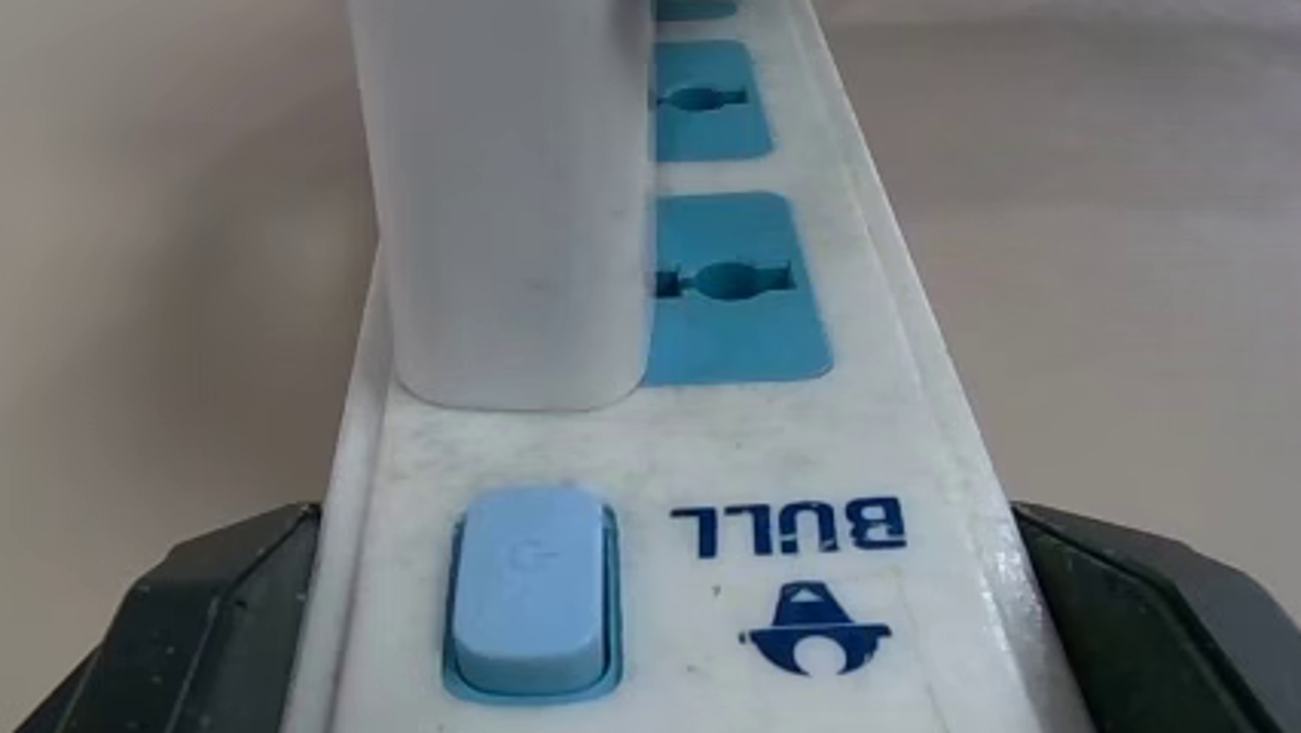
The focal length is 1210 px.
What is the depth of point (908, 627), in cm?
8.8
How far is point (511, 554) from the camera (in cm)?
9.2
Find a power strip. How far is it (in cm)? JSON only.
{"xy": [786, 642], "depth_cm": 8.8}
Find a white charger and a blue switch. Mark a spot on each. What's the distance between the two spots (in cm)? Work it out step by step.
White charger: pixel (496, 90), depth ≈ 8.6 cm
Blue switch: pixel (532, 594), depth ≈ 8.9 cm
Offset in the image plane ≈ 3.6 cm
Depth offset = 8.9 − 8.6 = 0.3 cm
Straight-line distance = √(offset in the image plane² + depth offset²) = √(3.6² + 0.3²) = 3.6 cm
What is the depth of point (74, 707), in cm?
7.1
